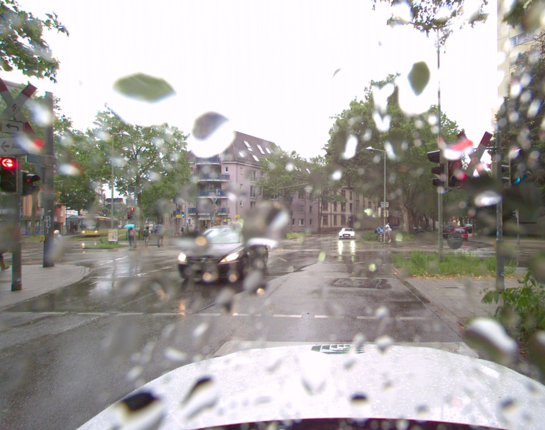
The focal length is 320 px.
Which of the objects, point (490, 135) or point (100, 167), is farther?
point (100, 167)

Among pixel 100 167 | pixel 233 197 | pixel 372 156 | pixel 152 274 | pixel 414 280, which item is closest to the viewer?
pixel 414 280

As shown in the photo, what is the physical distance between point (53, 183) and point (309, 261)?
26.1ft

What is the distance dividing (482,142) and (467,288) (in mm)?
3167

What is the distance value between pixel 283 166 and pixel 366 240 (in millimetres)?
25381

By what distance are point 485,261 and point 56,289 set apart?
11797 mm

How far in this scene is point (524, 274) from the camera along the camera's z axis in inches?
313

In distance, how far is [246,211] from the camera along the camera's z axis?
5724cm

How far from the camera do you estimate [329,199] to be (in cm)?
6192

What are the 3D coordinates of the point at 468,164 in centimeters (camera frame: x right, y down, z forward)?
(423, -109, 635)

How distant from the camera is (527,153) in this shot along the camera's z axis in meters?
5.85

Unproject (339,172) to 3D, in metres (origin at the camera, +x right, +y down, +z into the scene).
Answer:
(8.25, -5.12, 38.35)

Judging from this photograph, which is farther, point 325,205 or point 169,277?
point 325,205

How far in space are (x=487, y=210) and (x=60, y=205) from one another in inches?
1555

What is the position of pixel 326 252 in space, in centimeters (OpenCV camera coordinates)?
(281, 188, 1598)

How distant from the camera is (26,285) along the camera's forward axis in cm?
972

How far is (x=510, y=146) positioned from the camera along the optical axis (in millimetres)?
6013

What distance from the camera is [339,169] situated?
37225mm

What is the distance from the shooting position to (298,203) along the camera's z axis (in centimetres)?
6744

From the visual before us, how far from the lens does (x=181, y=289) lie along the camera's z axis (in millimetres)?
8765

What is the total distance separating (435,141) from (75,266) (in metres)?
14.1

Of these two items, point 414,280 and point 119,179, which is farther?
point 119,179

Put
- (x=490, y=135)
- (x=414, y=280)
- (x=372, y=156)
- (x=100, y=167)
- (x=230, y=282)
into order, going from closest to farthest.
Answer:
1. (x=490, y=135)
2. (x=414, y=280)
3. (x=230, y=282)
4. (x=372, y=156)
5. (x=100, y=167)
